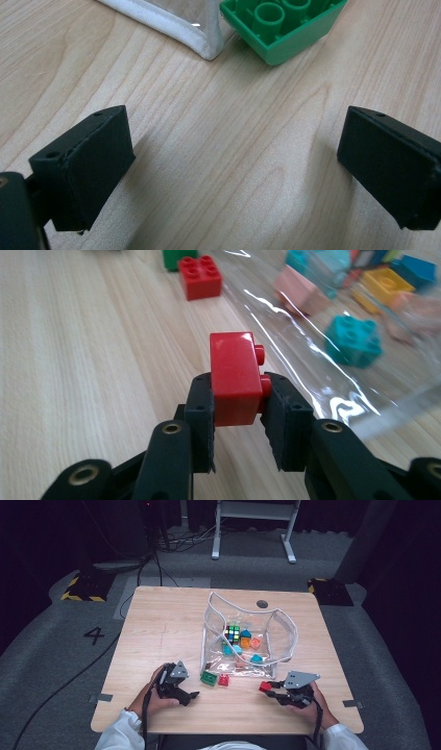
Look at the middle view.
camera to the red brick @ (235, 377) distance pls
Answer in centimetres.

8.8 cm

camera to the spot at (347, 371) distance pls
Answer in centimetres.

16.9 cm

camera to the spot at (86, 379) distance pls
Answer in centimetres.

15.0 cm

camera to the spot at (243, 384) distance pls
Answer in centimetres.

8.6 cm

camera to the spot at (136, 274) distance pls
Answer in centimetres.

21.2 cm

